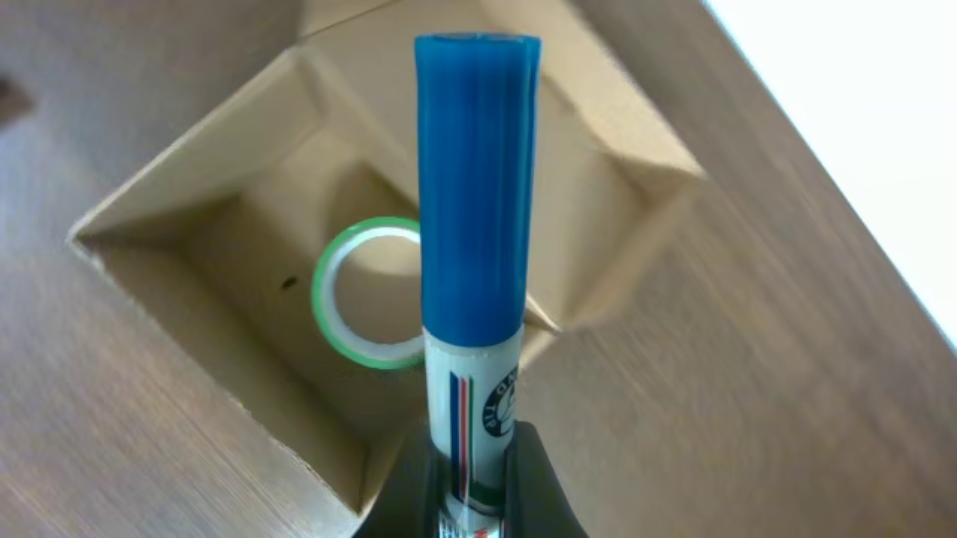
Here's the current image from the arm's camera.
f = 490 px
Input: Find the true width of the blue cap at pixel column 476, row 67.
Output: It measures about 0.015 metres.
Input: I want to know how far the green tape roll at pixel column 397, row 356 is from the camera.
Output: 0.313 metres.
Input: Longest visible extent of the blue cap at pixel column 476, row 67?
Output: It's 0.041 metres long.
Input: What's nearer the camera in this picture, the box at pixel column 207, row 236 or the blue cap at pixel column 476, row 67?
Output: The blue cap is nearer the lens.
